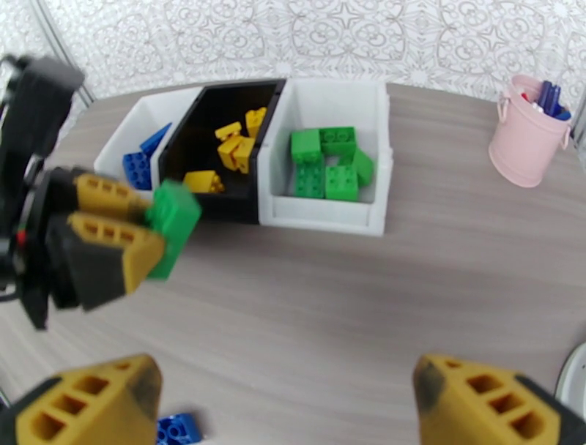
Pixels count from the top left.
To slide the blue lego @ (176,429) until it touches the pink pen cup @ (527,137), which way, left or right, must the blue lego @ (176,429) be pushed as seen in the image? Right.
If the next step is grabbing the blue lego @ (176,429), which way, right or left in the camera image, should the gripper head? Left.
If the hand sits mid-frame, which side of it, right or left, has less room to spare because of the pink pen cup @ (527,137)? Right.
